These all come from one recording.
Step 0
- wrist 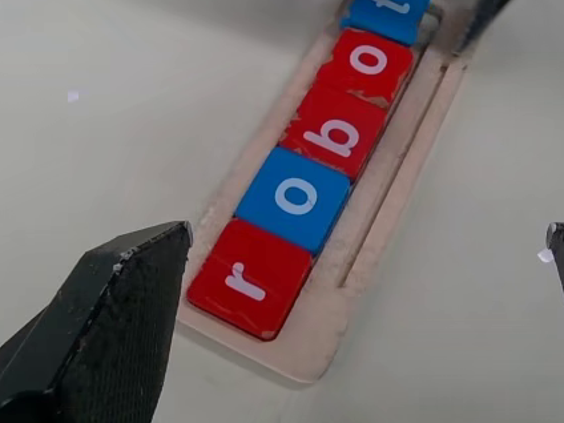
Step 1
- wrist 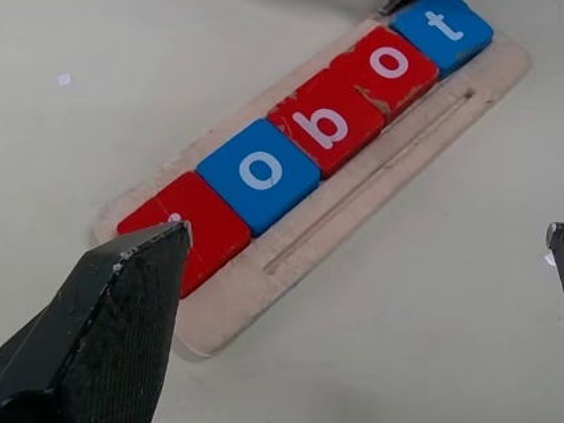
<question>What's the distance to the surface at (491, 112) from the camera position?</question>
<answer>It's roughly 193 millimeters from the lens.</answer>
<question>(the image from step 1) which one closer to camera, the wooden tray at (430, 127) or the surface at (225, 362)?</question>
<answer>The surface at (225, 362) is closer.</answer>
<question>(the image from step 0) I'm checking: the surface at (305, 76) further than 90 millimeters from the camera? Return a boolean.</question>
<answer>true</answer>
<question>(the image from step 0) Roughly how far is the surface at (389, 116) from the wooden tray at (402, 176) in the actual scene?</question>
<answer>Looks like 25 millimeters.</answer>
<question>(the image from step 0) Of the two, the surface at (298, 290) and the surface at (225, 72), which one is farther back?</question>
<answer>The surface at (225, 72) is more distant.</answer>
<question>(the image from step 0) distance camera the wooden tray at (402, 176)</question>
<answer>About 187 millimeters from the camera.</answer>
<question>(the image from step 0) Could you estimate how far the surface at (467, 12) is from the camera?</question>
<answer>Close to 220 millimeters.</answer>
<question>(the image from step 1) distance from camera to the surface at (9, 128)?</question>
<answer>191 millimeters, roughly.</answer>
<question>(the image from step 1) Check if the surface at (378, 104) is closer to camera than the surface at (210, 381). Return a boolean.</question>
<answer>false</answer>
